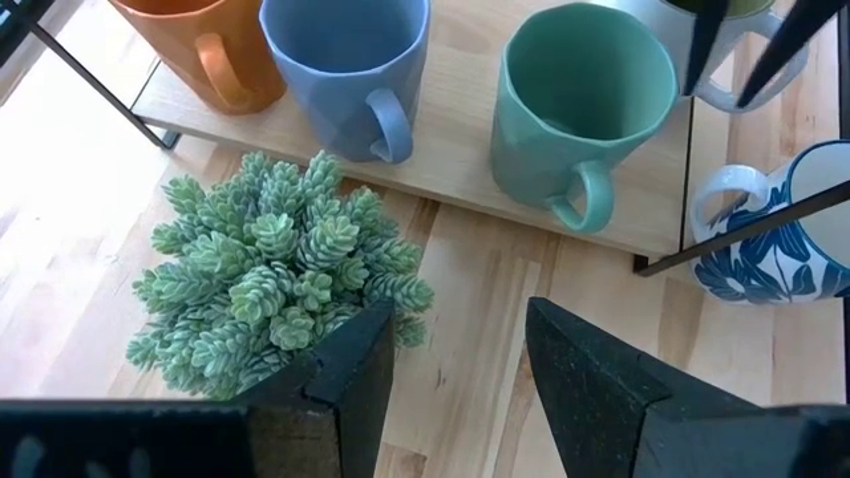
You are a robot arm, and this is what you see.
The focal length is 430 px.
Which vertical line of a 3x3 composition grid lies closer to the teal-green mug near (x=577, y=108): left or right? Right
Which direction word would guide someone correctly about where the spiky plant near (x=272, y=271) is relative to the teal-green mug near (x=577, y=108), right or left? Left
